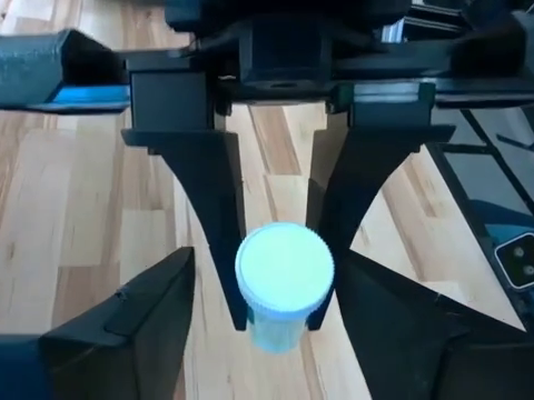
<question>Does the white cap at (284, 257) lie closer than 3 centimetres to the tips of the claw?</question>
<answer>Yes</answer>
